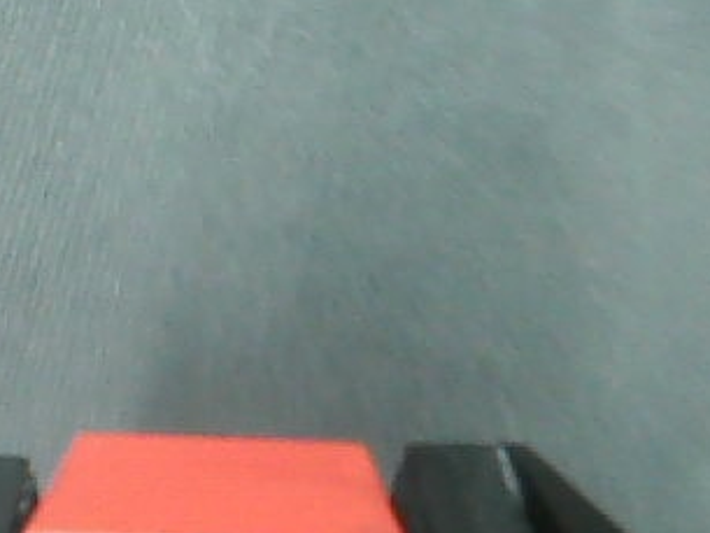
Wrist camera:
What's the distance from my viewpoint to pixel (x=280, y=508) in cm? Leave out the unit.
10.6

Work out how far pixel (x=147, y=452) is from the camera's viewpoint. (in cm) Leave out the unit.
11.8

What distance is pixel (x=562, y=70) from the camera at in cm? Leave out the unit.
29.9

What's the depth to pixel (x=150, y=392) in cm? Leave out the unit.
25.1

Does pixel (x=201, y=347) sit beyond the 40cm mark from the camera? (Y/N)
N

